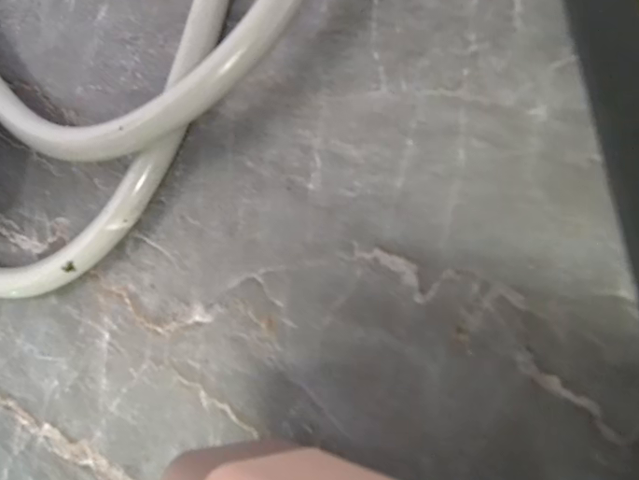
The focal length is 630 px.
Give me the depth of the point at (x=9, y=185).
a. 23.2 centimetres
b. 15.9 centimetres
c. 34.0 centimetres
b
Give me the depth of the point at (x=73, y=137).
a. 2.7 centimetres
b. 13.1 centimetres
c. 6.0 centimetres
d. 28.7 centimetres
b
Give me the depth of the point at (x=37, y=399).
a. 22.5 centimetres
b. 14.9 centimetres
b
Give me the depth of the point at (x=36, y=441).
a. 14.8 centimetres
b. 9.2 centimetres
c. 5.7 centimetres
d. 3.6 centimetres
a
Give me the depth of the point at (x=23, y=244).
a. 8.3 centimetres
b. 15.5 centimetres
b
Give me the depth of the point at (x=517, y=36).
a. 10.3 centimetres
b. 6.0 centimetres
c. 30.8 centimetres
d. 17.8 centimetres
a
